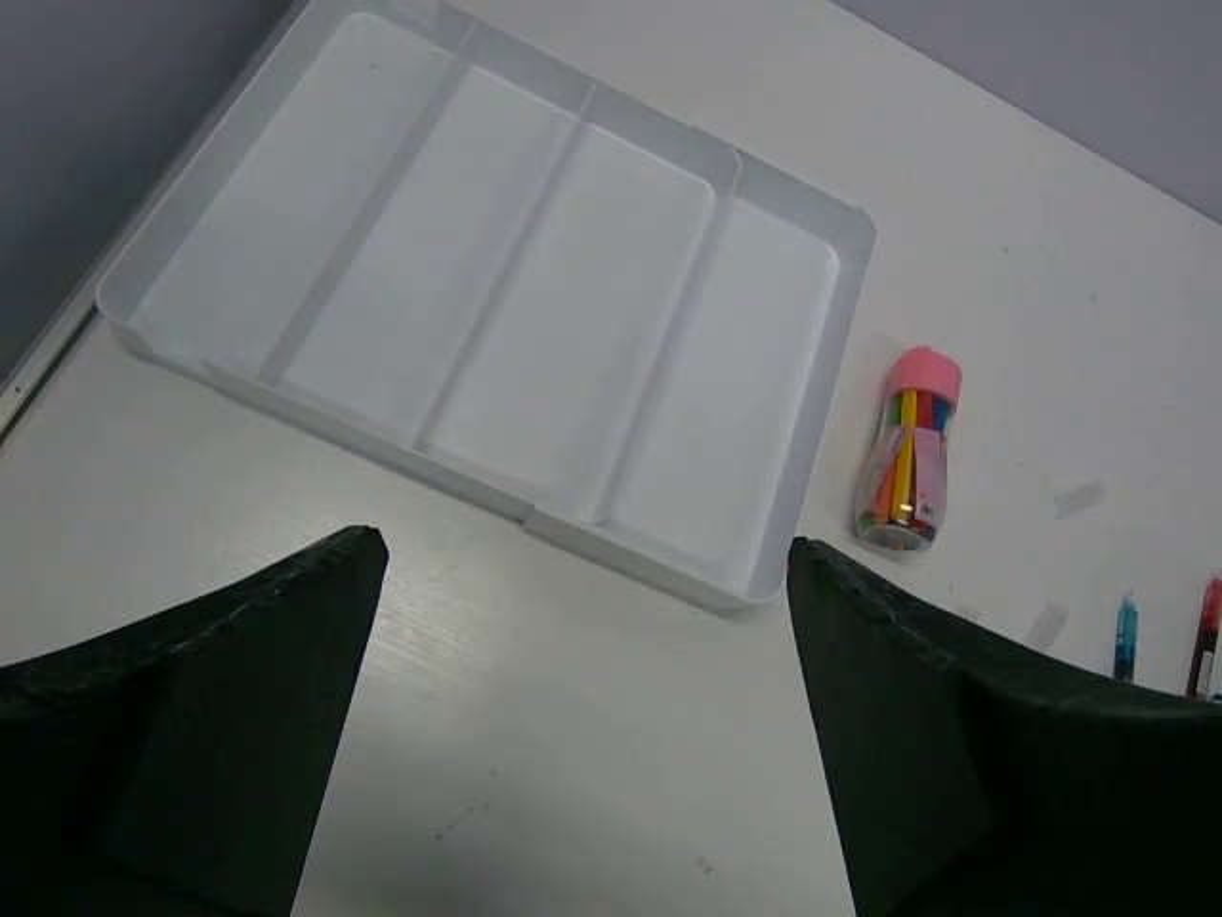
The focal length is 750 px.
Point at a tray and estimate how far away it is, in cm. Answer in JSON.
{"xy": [440, 249], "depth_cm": 43.1}
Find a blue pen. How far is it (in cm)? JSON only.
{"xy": [1127, 625], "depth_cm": 48.6}
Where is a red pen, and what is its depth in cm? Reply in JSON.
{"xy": [1211, 610], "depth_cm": 50.8}
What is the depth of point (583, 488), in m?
0.414
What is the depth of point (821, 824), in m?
0.399
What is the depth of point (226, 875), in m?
0.093
